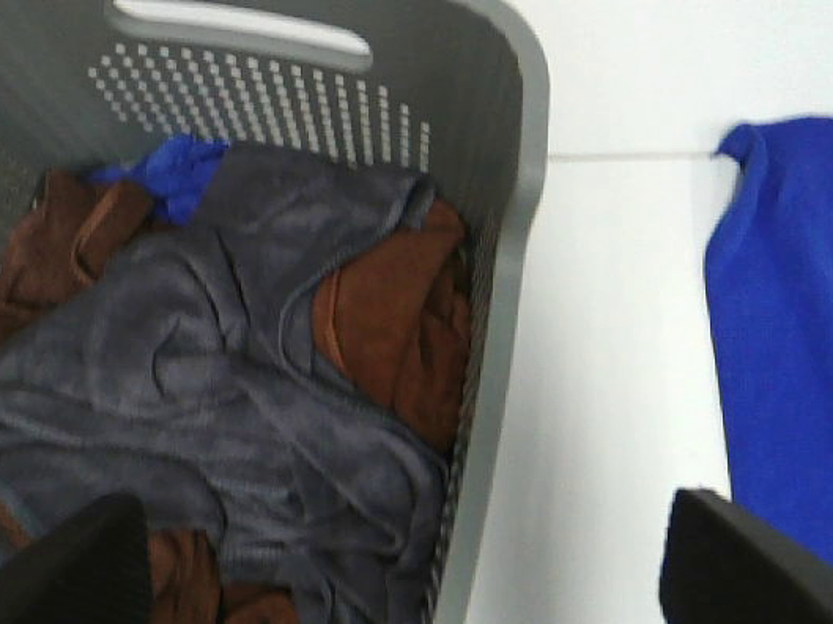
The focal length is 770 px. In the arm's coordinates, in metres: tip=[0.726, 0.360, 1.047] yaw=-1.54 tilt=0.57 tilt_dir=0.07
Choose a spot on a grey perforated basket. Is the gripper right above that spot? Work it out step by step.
Grey perforated basket: pixel (21, 87)
Where the gripper would land: (404, 518)
Error right in the picture ≈ -0.182 m
Error up in the picture ≈ 0.197 m
Picture right, in the arm's axes = (cos(yaw), sin(yaw)) = (cos(-1.54), sin(-1.54)) = (0.031, -1.000)
Picture up, in the arm's axes = (-sin(yaw), cos(yaw)) = (1.000, 0.031)
Move = error right × picture right + error up × picture up = -0.182 × (0.031, -1.000) + 0.197 × (1.000, 0.031) = (0.191, 0.188) m
New position = tip + move = (0.726, 0.360) + (0.191, 0.188) = (0.917, 0.548) m
Length of the move = √(0.191² + 0.188²) = 0.268 m
Lined up (within 0.02 m)? 0.268 ≥ 0.02, so no
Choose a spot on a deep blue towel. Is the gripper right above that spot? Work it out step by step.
Deep blue towel: pixel (808, 263)
Where the gripper would land: (404, 518)
Error right in the picture ≈ 0.234 m
Error up in the picture ≈ 0.147 m
Picture right, in the arm's axes = (cos(yaw), sin(yaw)) = (cos(-1.54), sin(-1.54)) = (0.031, -1.000)
Picture up, in the arm's axes = (-sin(yaw), cos(yaw)) = (1.000, 0.031)
Move = error right × picture right + error up × picture up = 0.234 × (0.031, -1.000) + 0.147 × (1.000, 0.031) = (0.154, -0.229) m
New position = tip + move = (0.726, 0.360) + (0.154, -0.229) = (0.880, 0.131) m
Length of the move = √(0.154² + (-0.229)²) = 0.276 m
Lined up (within 0.02 m)? 0.276 ≥ 0.02, so no
